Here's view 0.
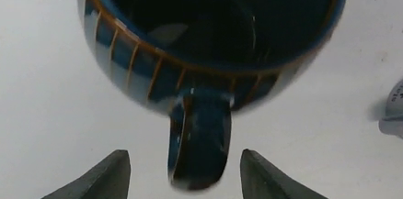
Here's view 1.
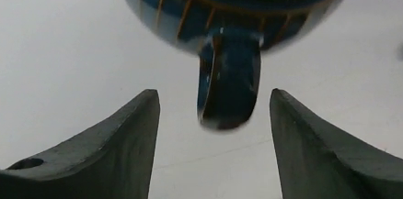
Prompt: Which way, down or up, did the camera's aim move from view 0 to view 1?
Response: down

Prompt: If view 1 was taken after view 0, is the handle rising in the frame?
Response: yes

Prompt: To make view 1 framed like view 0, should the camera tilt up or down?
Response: up

